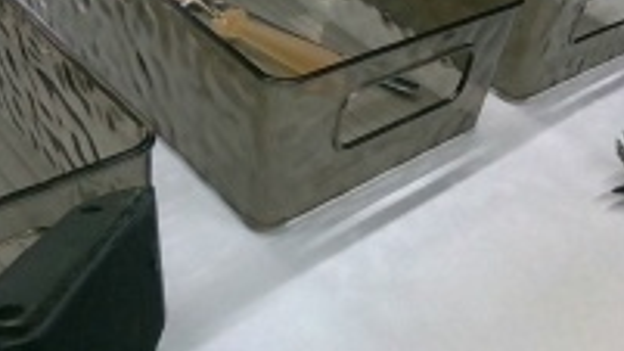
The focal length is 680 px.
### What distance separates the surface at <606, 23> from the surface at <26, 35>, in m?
0.321 m

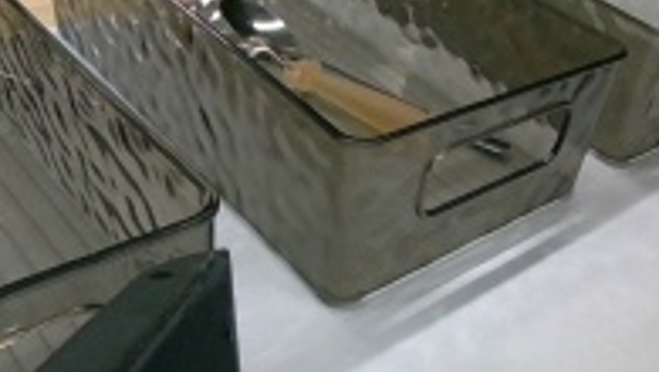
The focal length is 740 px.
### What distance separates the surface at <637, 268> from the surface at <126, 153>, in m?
0.214 m

